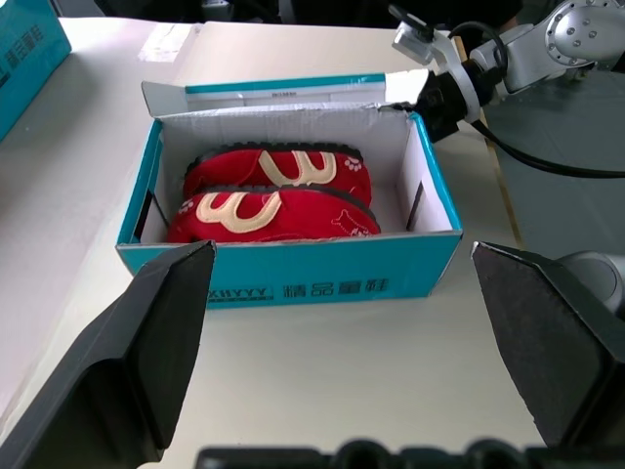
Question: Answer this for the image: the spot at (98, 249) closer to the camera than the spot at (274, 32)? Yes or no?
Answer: Yes

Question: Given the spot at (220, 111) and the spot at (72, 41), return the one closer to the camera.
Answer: The spot at (220, 111)

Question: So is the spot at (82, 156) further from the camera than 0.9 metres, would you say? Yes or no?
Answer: No

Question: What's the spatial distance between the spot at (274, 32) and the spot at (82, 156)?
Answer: 0.333 metres

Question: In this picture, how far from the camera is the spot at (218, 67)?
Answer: 0.507 metres

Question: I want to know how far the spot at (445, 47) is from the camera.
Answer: 0.333 metres

